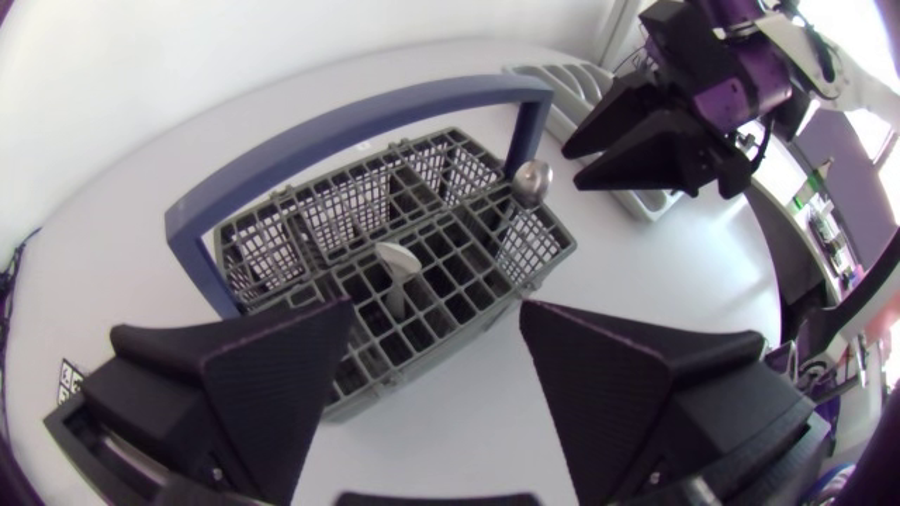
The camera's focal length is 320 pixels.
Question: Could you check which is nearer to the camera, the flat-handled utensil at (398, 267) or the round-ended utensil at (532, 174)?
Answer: The flat-handled utensil.

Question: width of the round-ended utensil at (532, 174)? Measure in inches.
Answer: Approx. 1.1in.

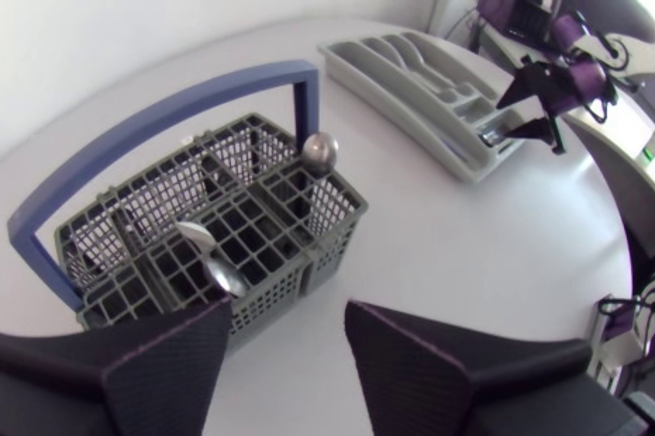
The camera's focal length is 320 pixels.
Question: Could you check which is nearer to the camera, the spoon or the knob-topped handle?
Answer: The spoon.

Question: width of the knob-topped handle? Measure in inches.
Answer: Approx. 1.1in.

